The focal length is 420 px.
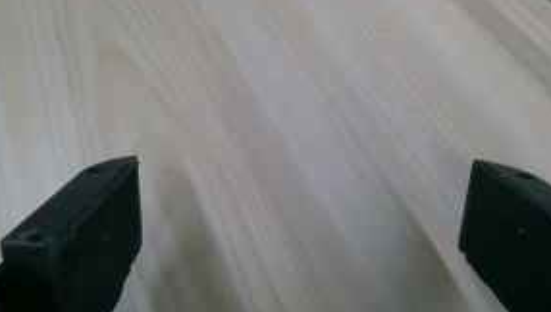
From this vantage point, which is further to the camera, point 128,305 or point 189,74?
point 189,74

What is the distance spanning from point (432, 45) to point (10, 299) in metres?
0.14

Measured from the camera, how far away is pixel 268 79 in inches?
5.34

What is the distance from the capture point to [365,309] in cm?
10.7

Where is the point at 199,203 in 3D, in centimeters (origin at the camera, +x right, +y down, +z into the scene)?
(-2.2, 1.3, 11.8)

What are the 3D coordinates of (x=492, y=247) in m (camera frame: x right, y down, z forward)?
(0.041, 0.017, 0.081)

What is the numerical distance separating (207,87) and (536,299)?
0.10 meters

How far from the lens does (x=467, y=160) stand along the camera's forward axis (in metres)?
0.12

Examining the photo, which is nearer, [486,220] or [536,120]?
[486,220]

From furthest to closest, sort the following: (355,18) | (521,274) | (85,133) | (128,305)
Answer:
(355,18) → (85,133) → (128,305) → (521,274)

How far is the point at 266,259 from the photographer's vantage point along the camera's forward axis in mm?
112

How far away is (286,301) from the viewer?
108 millimetres

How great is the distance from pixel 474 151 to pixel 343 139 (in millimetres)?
39

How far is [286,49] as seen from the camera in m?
0.14

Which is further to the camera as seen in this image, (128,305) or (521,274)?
(128,305)

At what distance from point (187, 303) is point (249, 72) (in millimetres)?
73

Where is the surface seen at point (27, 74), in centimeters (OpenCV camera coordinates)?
(-8.3, -2.7, 13.6)

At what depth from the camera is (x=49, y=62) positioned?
0.14 meters

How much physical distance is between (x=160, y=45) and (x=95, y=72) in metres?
0.02

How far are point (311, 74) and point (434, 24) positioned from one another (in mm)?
49

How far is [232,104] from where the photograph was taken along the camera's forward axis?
0.432ft

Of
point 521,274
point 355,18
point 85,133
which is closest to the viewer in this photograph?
point 521,274

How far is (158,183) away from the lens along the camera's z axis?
0.12m
